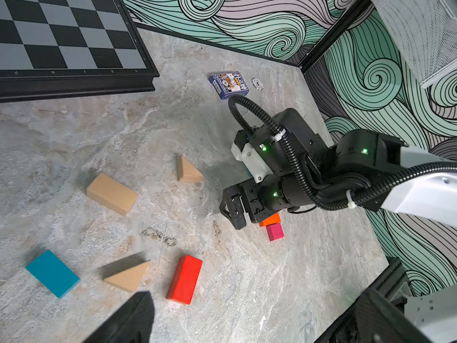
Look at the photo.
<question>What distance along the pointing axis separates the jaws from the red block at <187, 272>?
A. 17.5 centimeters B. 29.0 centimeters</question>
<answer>A</answer>
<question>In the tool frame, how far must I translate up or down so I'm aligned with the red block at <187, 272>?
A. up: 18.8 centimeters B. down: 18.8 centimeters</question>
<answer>B</answer>
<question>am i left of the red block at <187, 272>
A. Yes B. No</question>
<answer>B</answer>
